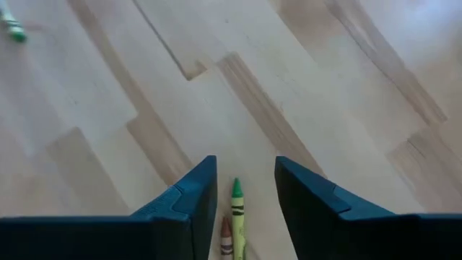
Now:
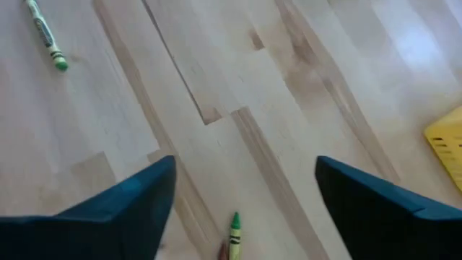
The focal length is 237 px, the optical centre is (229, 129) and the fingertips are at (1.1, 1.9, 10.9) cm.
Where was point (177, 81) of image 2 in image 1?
[148, 33]
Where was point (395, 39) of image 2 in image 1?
out of view
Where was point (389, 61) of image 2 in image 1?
out of view
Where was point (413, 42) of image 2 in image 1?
out of view
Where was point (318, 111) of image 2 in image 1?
[326, 44]
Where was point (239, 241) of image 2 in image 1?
[242, 210]
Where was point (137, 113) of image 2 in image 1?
[108, 78]
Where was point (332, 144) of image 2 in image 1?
[348, 82]
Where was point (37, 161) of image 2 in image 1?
[9, 145]
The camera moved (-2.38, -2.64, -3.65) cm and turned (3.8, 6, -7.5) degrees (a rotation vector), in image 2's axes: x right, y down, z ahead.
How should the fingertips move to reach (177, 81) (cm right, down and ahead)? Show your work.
In image 1: (148, 33)
Lens distortion: small
With the camera's turn undone = (148, 33) rotated by (-3.8, -6, 7.5) degrees = (134, 36)
Shift in y = 36 - 81 = -45 px
Pixels from centre = 36 - 129 = -93 px
Depth = (focal length * move down - pixels from centre * move ahead) / shift = (237 * (-2.64) - (-93) * (-3.65)) / (-45) = (-625.68 - 339.45) / (-45) = -965.13 / (-45) = 21.4 cm
Right of the camera = (x - centre x) * depth / focal length = (177 - 229) * 21.4 / 237 = -4.7 cm
Down from the camera = (y - centre y) * depth / focal length = (81 - 129) * 21.4 / 237 = -4.3 cm
From the fingertips = (right, down, depth) - fingertips = (-4.7, -4.3, 21.4) - (1.1, 1.9, 10.9) = (-5.8, -6.2, 10.5) cm
Would the fingertips close on that exact spot? no
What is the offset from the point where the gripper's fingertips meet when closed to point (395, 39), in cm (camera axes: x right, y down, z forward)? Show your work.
In image 1: out of view, so can't triangulate
Depth by eye: about 24.9 cm
Right of the camera: about 17.7 cm
Down from the camera: about -9.6 cm
From the fingertips = (right, down, depth) - fingertips = (17.7, -9.6, 24.9) - (1.1, 1.9, 10.9) = (16.6, -11.5, 14.0) cm
Would the fingertips close on that exact spot? no
